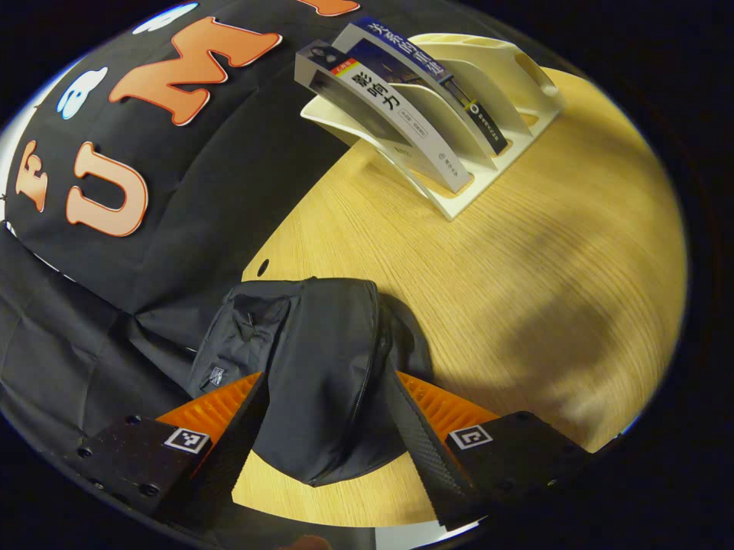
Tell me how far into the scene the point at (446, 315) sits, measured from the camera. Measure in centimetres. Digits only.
21
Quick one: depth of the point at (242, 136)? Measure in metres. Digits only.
0.46
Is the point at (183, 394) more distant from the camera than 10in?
yes
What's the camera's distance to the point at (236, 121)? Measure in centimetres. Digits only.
42
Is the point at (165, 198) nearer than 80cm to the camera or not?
yes
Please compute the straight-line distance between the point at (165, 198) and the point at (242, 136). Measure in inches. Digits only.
11
